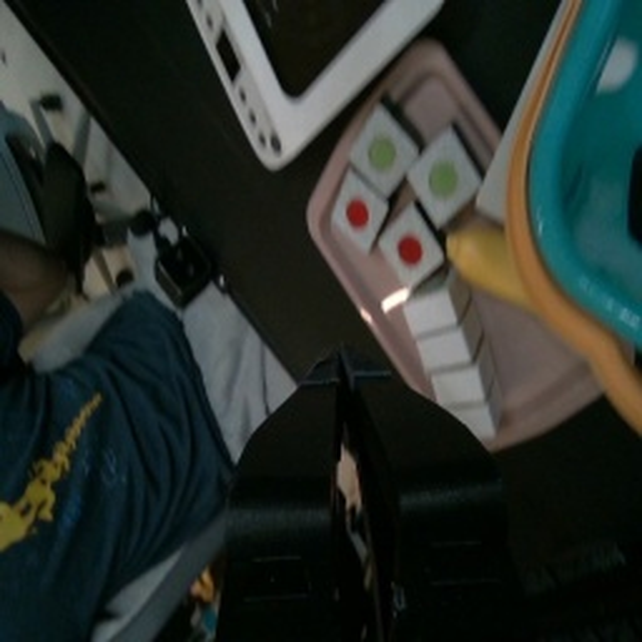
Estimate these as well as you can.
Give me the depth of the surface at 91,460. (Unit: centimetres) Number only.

56.7

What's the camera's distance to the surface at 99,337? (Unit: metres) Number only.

0.680

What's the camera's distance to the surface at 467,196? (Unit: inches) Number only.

10.2

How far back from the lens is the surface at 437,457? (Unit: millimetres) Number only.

77

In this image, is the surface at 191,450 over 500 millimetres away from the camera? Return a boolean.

True

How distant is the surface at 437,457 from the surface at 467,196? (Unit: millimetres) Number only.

213

